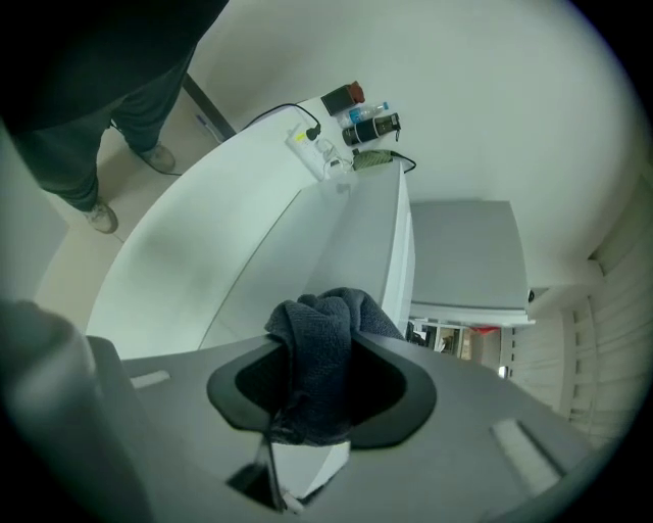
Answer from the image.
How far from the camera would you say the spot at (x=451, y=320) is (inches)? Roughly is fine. 17 inches
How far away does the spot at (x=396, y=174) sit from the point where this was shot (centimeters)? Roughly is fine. 21 centimeters
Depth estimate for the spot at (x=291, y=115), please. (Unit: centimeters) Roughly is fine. 34 centimeters
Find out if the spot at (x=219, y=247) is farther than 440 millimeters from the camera nope
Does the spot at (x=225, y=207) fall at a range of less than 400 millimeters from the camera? yep
